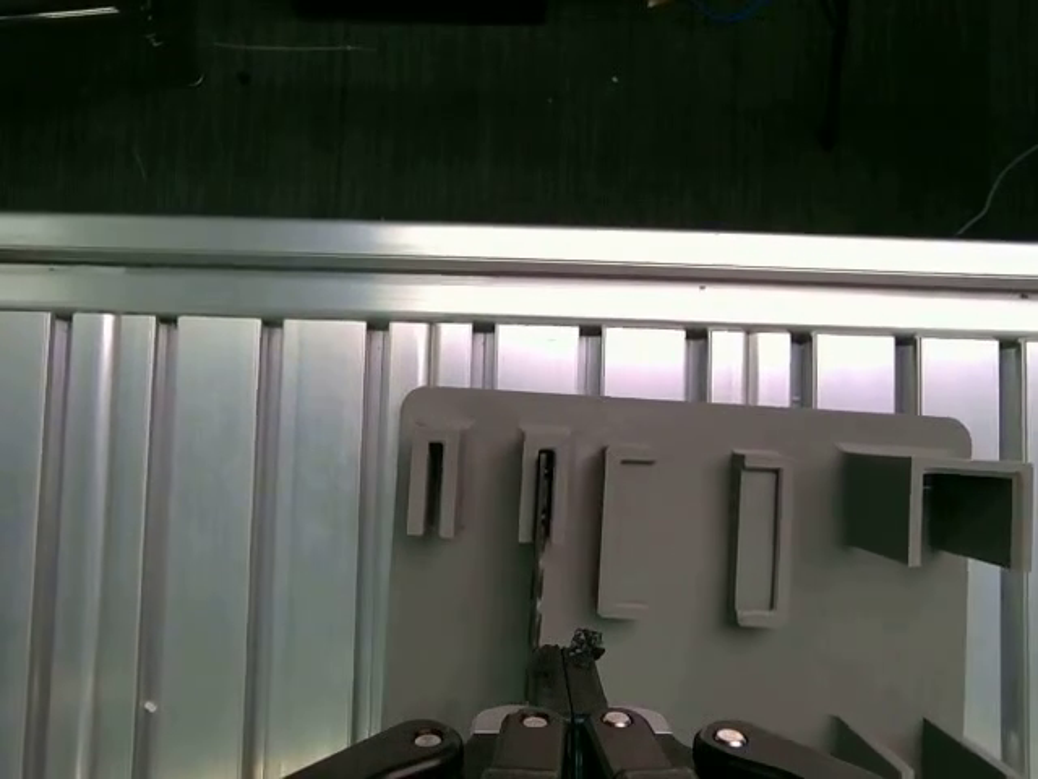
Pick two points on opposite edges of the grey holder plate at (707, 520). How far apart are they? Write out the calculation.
Real size ≈ 20.6 cm
Edges: (394, 556), (965, 594)
Size in pixels = √((965 - 394)² + (594 - 556)²) = 572 px
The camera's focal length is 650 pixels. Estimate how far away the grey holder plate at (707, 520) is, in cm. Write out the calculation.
Distance from the camera = focal length × real size / size in pixels = 650 × 20.6 / 572 = 23.4 cm
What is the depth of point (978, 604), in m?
0.234
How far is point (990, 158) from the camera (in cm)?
107.9
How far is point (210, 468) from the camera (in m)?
0.235
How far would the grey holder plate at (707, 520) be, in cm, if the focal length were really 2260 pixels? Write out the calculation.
Distance from the camera = focal length × real size / size in pixels = 2260 × 20.6 / 572 = 81.4 cm
